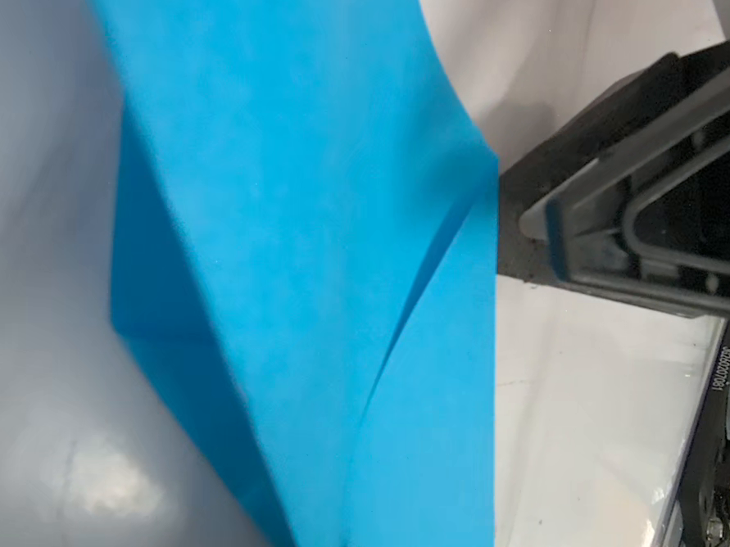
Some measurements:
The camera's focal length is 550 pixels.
The depth of the spot at pixel column 728, row 517 is 335 mm.
Relative to the camera, the spot at pixel column 409, row 288 sits at a depth of 111 mm.
The camera depth at the spot at pixel column 419, row 350 is 115 mm.
Of the two, the spot at pixel column 419, row 298 and the spot at pixel column 2, row 404, the one nearest the camera is the spot at pixel column 2, row 404.
From where the picture was taken, the spot at pixel column 61, row 71 is about 61 mm away.
The camera sees the spot at pixel column 600, row 269 at a depth of 105 mm.
